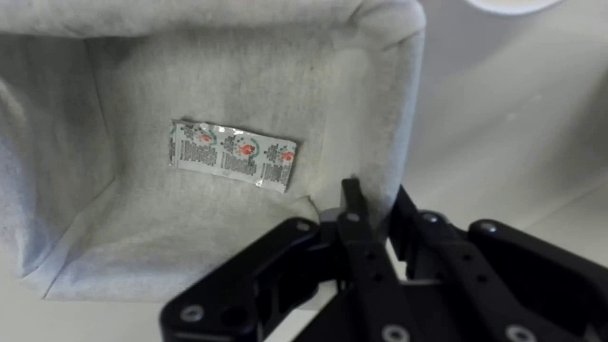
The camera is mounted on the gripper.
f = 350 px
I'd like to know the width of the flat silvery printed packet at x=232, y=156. Somewhere near 3.5 centimeters.
